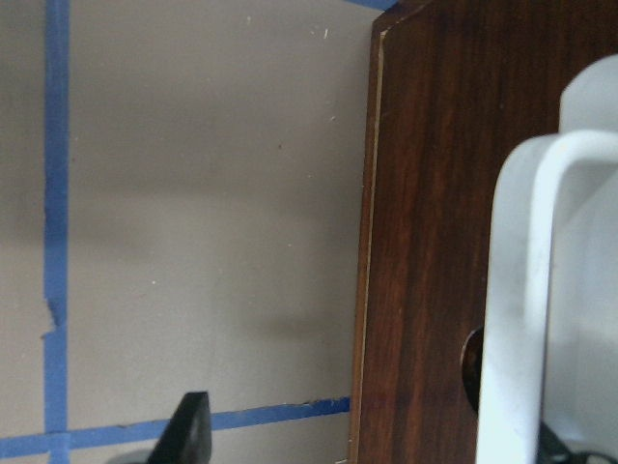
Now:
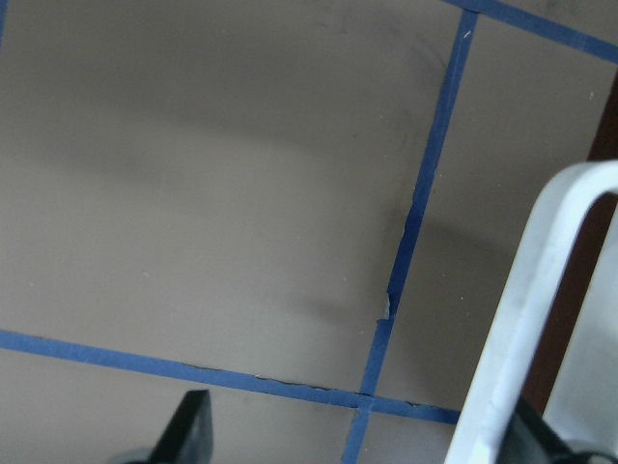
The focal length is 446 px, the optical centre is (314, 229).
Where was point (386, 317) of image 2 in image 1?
[53, 329]
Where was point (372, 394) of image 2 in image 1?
[64, 429]
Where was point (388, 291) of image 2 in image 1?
[46, 296]
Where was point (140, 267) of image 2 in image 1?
out of view
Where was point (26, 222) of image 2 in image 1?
out of view
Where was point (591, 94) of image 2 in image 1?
[248, 19]
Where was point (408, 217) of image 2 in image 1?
[46, 197]
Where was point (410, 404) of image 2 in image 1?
[123, 426]
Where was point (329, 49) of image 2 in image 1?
out of view
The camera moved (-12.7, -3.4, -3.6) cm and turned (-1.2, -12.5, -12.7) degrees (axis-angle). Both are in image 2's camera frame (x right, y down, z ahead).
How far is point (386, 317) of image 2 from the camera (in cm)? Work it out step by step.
Match in image 1: (53, 329)
Lens distortion: small
Without the rotation = (53, 329) rotated by (1.2, 12.5, 12.7) degrees = (158, 266)
Disparity in x = 158 - 386 = -228 px
Pixels from centre = 158 - 314 = -156 px
Depth = (focal length * move right - pixels from centre * move ahead) / disparity = (446 * (-12.7) - (-156) * (-3.6)) / (-228) = (-5664.2 - 561.6) / (-228) = -6225.8 / (-228) = 27.3 cm
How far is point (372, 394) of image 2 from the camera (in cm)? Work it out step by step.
Match in image 1: (64, 429)
Lens distortion: small
Without the rotation = (64, 429) rotated by (1.2, 12.5, 12.7) degrees = (149, 356)
Disparity in x = 149 - 372 = -223 px
Pixels from centre = 149 - 314 = -165 px
Depth = (focal length * move right - pixels from centre * move ahead) / disparity = (446 * (-12.7) - (-165) * (-3.6)) / (-223) = (-5664.2 - 594) / (-223) = -6258.2 / (-223) = 28.1 cm
